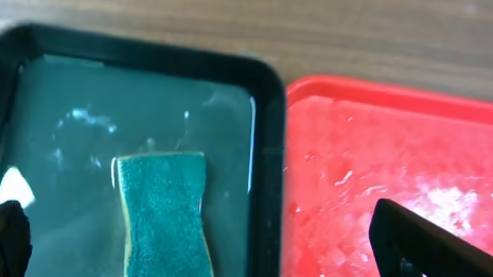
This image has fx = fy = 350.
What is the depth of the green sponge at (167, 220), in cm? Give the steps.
Real span ≈ 4.5 cm
Edge pixels: (126, 224), (202, 218)
Apparent span = √((202 - 126)² + (224 - 218)²) = 76 px
Distance = focal length · real span / apparent span = 350 · 4.5 / 76 = 20.7 cm
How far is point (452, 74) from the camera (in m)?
0.308
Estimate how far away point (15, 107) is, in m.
0.229
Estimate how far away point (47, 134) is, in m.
0.230
